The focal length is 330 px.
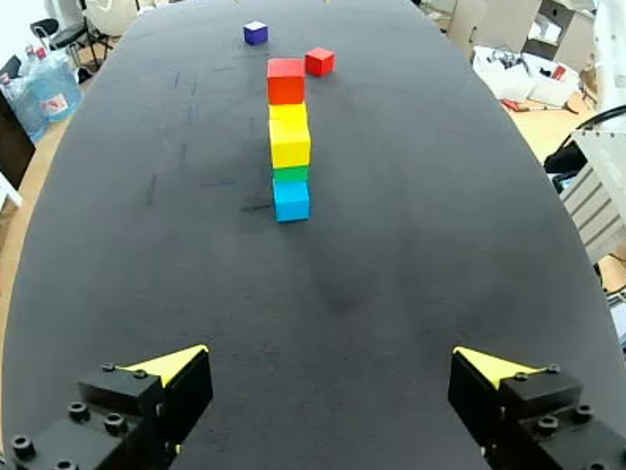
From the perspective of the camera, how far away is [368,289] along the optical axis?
0.940ft

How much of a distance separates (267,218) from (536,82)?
7.063 ft

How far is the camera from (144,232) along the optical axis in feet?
1.01

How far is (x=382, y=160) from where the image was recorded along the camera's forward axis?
365mm

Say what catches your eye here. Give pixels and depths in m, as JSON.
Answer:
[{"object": "loose red cube", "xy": [319, 60], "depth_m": 0.424}]

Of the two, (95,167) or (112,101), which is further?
(112,101)

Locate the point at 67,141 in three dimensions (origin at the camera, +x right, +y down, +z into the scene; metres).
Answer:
(-0.370, -0.138, 0.382)

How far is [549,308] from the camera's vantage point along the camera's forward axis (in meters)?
0.28

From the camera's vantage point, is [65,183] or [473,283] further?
[65,183]

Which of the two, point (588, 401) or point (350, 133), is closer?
point (588, 401)

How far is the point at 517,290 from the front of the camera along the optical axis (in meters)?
0.28

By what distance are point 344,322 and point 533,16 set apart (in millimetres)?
2264

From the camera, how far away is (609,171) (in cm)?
44.1

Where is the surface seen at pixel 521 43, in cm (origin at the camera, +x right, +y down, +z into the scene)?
(134.1, -125.5, 158.3)

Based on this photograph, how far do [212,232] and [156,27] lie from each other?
57.3 centimetres

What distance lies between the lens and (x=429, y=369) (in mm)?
250

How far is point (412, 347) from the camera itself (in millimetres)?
260

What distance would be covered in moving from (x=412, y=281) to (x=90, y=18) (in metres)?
2.28
